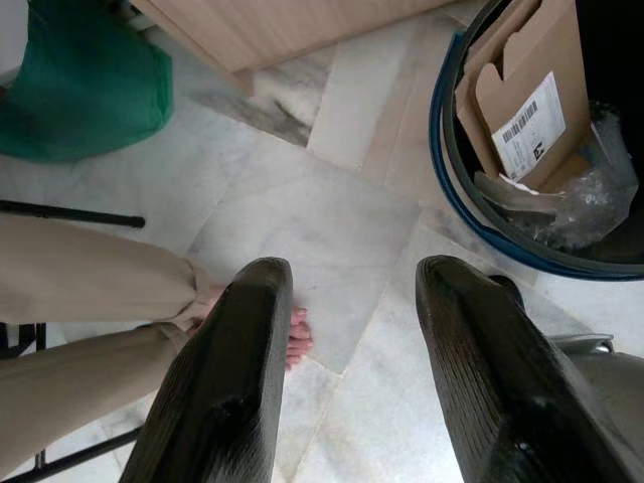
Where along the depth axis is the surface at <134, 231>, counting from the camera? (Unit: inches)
It's roughly 33.0 inches from the lens.

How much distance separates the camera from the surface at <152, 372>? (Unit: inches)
The depth is 22.5 inches.

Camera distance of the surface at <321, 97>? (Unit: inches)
The surface at <321, 97> sits about 27.6 inches away.

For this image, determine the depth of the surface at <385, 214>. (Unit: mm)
Somewhere near 660 millimetres.

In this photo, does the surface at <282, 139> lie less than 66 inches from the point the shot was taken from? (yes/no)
Yes

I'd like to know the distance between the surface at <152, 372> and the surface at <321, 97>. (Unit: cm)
It comes to 50.9 centimetres.

